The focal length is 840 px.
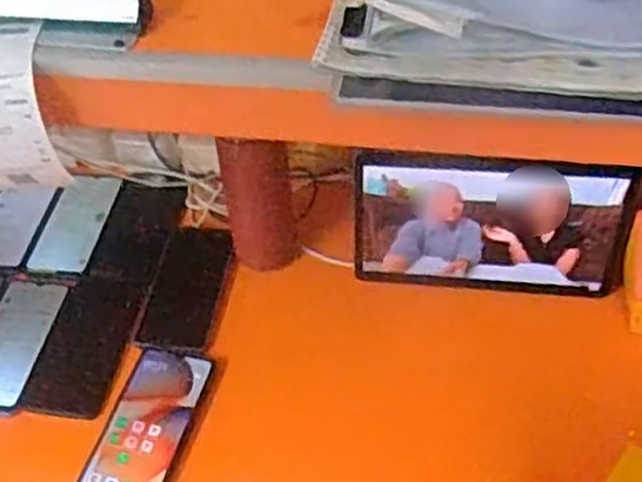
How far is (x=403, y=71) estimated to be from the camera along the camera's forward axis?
1.779 ft

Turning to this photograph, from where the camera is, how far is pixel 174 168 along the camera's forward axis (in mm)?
961

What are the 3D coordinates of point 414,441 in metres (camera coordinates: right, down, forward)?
(0.082, 0.176, 0.736)

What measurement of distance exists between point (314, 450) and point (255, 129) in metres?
0.304

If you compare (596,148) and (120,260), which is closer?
(596,148)

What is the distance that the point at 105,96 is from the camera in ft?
1.941

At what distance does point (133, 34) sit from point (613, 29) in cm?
31.7

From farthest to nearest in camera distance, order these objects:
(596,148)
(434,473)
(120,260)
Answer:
(120,260) > (434,473) > (596,148)

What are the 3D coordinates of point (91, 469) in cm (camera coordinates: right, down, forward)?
(-20.1, 20.0, 71.8)

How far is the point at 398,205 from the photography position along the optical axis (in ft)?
2.561

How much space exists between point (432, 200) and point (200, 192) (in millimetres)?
282

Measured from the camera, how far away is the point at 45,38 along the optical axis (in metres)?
0.588

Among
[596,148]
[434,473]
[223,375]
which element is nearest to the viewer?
[596,148]

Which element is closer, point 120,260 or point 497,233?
point 497,233

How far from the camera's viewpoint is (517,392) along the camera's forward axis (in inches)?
31.21

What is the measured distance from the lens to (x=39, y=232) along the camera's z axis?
908 millimetres

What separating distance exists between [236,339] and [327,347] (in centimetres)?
9.2

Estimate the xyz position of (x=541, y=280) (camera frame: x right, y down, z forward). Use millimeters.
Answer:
(211, 38, 815)

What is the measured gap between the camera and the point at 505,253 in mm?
806

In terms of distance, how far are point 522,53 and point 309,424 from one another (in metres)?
0.387

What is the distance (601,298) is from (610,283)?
24 millimetres

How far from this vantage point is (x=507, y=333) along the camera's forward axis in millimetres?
836

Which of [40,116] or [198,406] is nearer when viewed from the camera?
[40,116]
